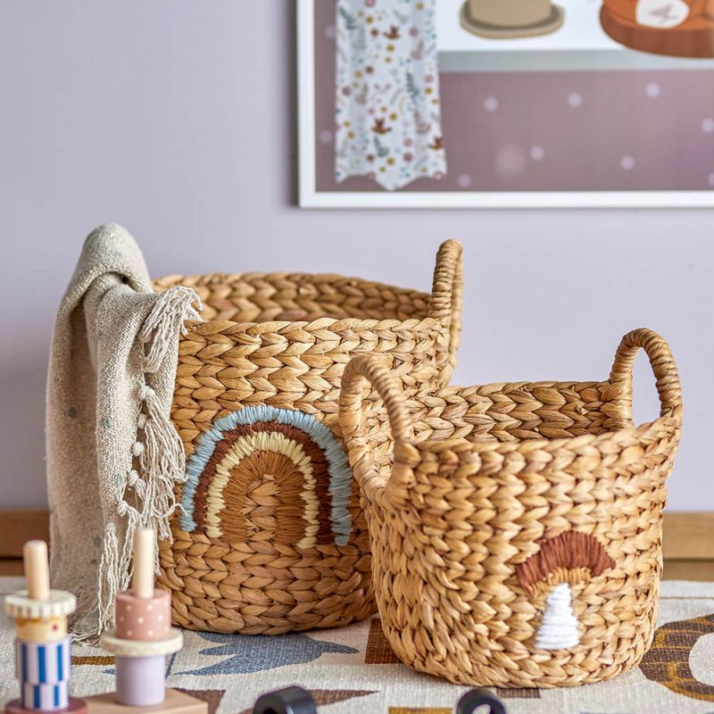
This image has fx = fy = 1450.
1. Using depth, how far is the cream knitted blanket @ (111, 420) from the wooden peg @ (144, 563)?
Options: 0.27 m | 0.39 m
0.27 m
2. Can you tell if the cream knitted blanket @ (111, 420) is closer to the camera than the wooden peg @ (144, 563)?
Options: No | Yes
No
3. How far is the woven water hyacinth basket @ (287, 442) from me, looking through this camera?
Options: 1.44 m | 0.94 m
1.44 m
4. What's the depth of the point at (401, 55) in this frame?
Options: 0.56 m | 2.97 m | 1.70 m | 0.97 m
1.70 m
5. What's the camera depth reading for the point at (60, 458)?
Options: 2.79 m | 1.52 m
1.52 m
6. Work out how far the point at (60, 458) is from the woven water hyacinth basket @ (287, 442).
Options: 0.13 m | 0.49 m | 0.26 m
0.26 m
